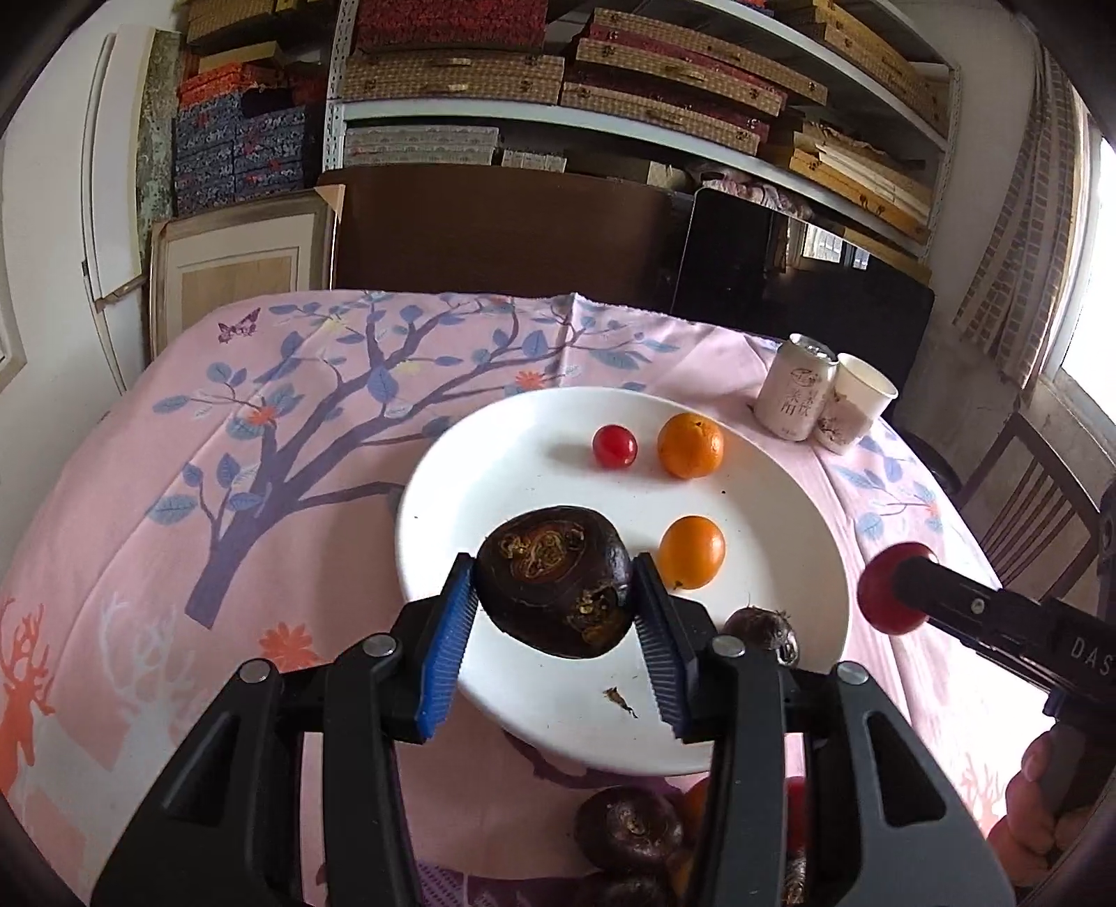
1. Which object has the smaller footprint in reality, the orange @ x=691, y=442 or the cherry tomato @ x=614, y=445?
[1] the orange
[2] the cherry tomato
[2]
2. Would a person carrying the white plate @ x=521, y=455 over to the orange @ x=691, y=442 have to move it toward the right or the left side of the photo?
[1] right
[2] left
[1]
3. In camera-relative terms, what left/right, up/down and forward/back movement carries the cherry tomato @ x=614, y=445 to the position of the white plate @ x=521, y=455?
[1] left by 60 mm, down by 6 mm and back by 2 mm
[2] right by 60 mm, down by 6 mm and back by 2 mm
[1]
